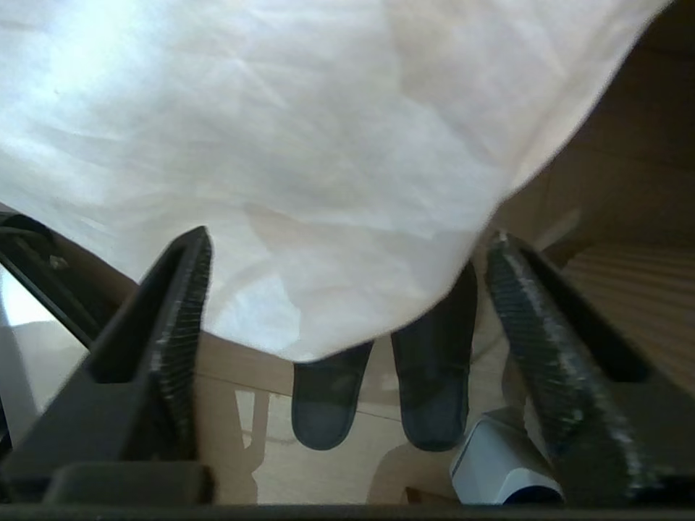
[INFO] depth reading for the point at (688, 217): 60 cm.
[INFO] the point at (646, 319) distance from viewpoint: 37 cm.
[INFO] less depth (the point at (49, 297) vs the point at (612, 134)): The point at (49, 297).
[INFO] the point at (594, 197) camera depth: 60 cm.
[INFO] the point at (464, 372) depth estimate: 61 cm.
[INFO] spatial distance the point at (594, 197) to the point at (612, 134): 8 cm.
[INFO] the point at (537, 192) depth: 60 cm.
